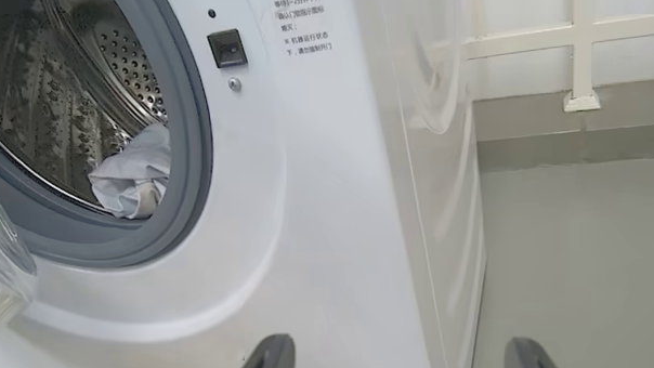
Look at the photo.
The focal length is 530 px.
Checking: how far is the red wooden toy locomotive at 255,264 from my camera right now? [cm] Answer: I don't see a red wooden toy locomotive.
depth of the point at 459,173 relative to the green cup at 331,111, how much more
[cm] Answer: I can't answer that: there isn't a green cup in the photo.
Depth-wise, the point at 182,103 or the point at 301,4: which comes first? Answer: Looks like the point at 301,4.
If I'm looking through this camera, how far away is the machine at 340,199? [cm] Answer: Maybe 36.3 cm.
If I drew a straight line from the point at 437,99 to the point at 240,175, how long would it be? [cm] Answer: Best guess: 19.1 cm.
